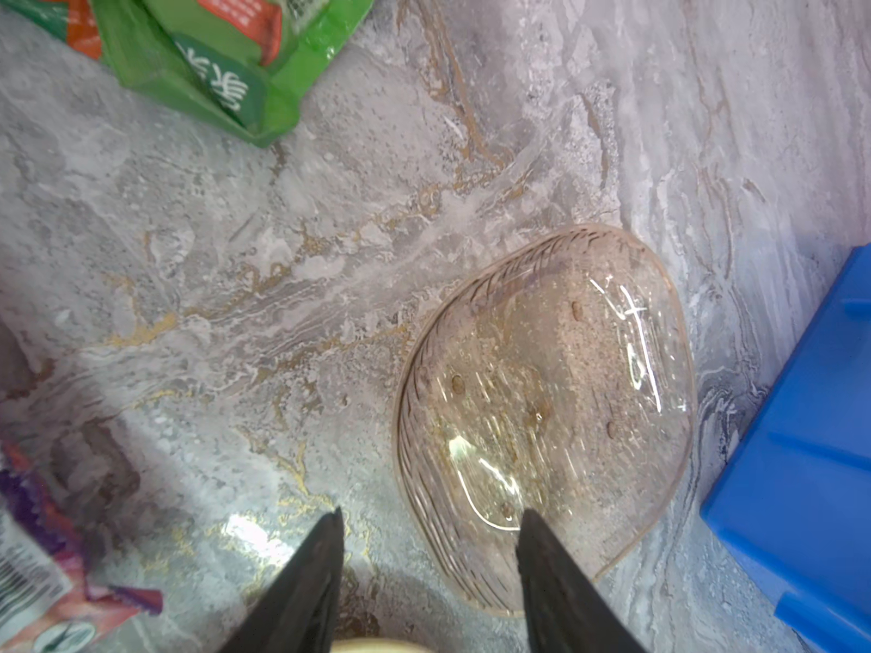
* **offset from gripper axis to the green packet (centimetres):** 5.0 to the left, 10.1 up
* **side shift to align with the blue plastic bin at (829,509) (centimetres):** 19.5 to the right
* **the green packet depth (centimetres):** 9.4
